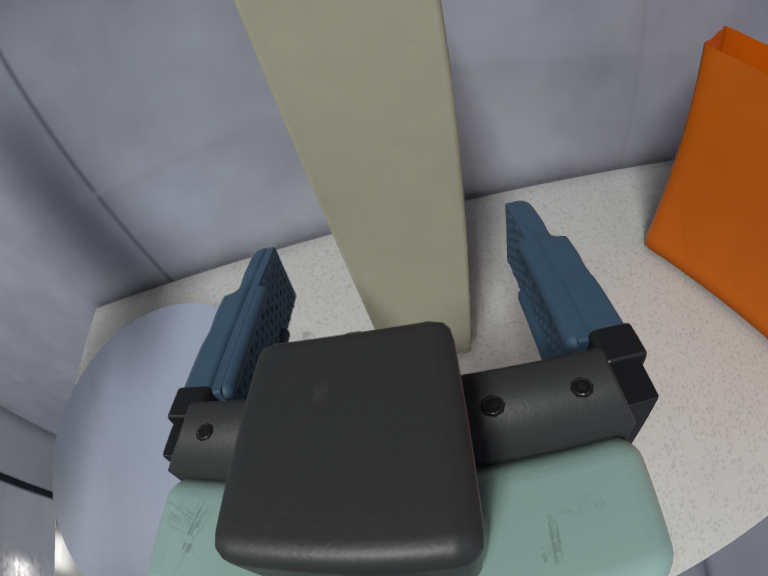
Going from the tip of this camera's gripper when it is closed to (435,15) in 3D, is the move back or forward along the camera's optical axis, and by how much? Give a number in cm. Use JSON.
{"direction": "back", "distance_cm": 4.8}

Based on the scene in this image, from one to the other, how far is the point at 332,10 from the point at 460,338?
0.792 feet

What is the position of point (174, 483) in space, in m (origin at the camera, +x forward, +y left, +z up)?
(0.266, 0.182, -0.169)

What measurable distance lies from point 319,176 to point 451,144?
6.0cm

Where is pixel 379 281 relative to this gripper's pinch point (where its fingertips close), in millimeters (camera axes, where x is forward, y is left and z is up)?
(70, 6, -11)

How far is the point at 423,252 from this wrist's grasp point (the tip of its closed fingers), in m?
0.06

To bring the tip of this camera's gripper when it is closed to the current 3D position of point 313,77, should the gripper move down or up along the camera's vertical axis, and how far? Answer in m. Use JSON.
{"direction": "up", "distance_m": 0.064}

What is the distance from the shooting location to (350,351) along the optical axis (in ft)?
0.18

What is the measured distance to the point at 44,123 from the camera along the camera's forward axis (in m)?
0.25

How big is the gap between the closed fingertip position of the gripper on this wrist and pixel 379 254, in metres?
0.05

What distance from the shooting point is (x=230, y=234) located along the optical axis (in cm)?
41.2

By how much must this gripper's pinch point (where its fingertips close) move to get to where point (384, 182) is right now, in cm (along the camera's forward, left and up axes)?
(1.2, 0.4, 3.3)

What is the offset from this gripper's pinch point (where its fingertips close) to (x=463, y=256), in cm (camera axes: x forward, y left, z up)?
(5.6, -4.2, 0.3)

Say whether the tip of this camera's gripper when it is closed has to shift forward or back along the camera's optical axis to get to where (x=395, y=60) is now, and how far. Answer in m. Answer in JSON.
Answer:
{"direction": "back", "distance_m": 0.034}

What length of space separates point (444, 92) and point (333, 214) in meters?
0.08

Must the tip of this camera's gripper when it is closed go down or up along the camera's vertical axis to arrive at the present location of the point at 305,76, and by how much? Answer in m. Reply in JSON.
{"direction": "up", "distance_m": 0.064}

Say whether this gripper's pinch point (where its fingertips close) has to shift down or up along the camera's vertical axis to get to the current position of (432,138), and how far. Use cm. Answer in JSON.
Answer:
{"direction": "up", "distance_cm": 4.8}

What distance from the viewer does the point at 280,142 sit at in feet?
1.10

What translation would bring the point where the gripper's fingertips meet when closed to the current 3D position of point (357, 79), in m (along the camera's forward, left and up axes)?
(-0.029, 0.014, 0.063)

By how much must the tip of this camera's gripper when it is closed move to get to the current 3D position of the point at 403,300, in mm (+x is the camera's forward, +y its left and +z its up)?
(88, -9, -23)
